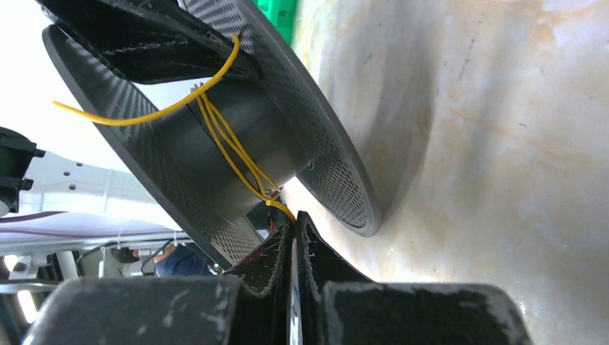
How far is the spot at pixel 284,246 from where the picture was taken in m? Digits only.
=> 0.098
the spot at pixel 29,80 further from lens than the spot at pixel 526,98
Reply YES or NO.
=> YES
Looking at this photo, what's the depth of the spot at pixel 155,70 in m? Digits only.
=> 0.166
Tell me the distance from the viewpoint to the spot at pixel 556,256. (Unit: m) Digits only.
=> 0.089
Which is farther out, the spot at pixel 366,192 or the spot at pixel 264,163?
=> spot at pixel 264,163
